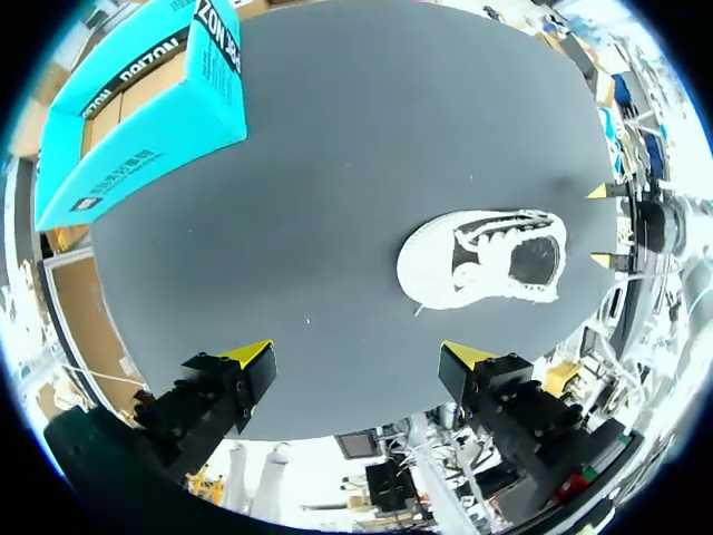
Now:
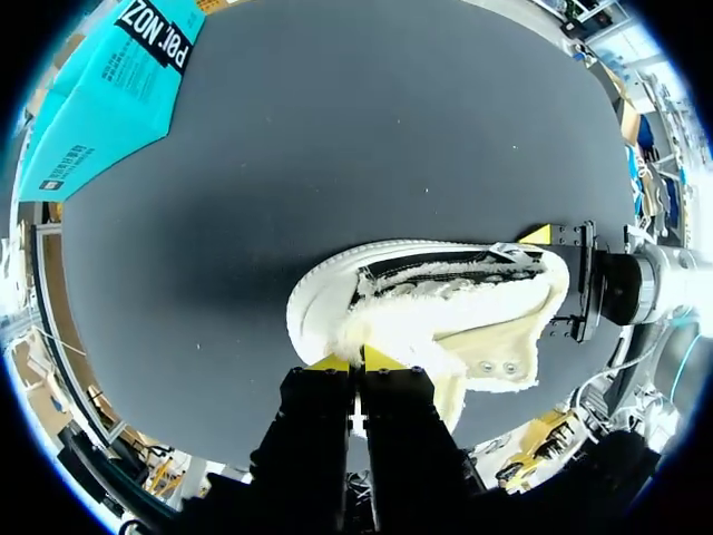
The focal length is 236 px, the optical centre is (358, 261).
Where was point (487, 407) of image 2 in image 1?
[521, 332]
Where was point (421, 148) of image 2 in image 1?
[464, 148]
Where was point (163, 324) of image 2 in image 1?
[266, 311]
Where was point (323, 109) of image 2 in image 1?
[397, 120]
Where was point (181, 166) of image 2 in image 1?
[274, 165]
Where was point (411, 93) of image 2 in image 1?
[452, 106]
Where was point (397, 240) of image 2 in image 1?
[458, 212]
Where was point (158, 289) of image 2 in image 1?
[261, 278]
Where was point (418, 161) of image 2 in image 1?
[463, 157]
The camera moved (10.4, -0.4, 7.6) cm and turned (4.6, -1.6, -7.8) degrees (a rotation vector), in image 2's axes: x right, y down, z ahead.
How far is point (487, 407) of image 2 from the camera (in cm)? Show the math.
Match in image 1: (521, 332)
Lens distortion: too large to triangulate
Depth ≈ 23.3 cm
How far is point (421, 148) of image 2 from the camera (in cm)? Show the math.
Match in image 1: (464, 148)
Lens distortion: too large to triangulate
Depth ≈ 18.6 cm
